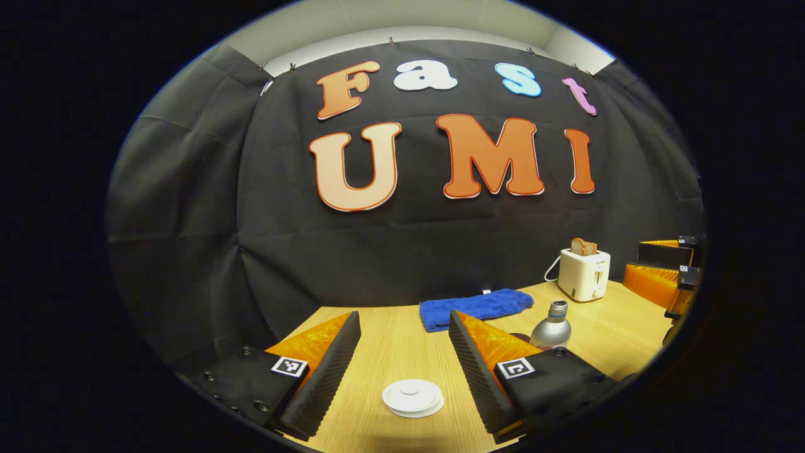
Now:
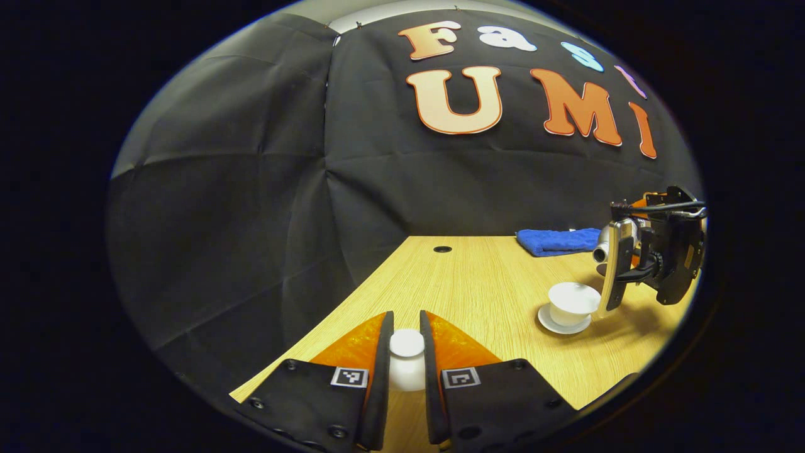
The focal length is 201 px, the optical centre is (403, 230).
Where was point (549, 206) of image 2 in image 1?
[455, 273]
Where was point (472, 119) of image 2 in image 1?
[367, 193]
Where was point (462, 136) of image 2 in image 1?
[358, 213]
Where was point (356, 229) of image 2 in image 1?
[271, 299]
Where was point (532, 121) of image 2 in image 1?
[431, 186]
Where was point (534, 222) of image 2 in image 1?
[443, 290]
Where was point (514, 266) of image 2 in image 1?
[401, 343]
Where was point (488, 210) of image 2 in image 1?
[387, 283]
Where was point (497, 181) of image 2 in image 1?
[393, 255]
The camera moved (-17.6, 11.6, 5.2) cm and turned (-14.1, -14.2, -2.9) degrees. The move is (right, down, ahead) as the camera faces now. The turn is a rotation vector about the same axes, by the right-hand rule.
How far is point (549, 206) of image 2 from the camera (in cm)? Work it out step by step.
Match in image 1: (455, 273)
Lens distortion: too large to triangulate
Depth by eye ~ 55.6 cm
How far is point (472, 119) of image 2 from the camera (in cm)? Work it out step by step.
Match in image 1: (367, 193)
Lens distortion: too large to triangulate
Depth by eye ~ 52.8 cm
